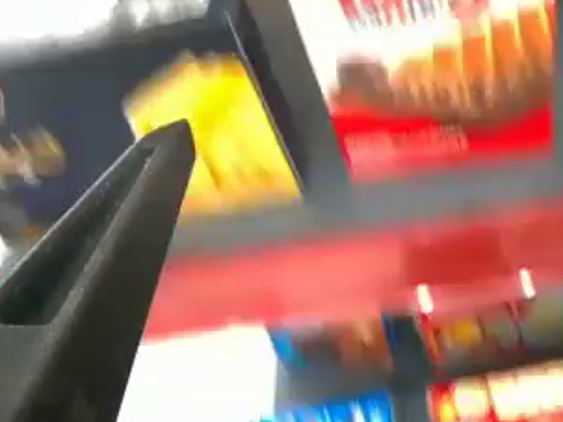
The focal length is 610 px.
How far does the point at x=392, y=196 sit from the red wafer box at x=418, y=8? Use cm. 9.0 centimeters
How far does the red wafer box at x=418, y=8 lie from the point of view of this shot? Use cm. 21.4 centimeters
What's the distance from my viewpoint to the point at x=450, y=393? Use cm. 53.7 centimeters
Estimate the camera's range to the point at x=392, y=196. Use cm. 27.3 centimeters
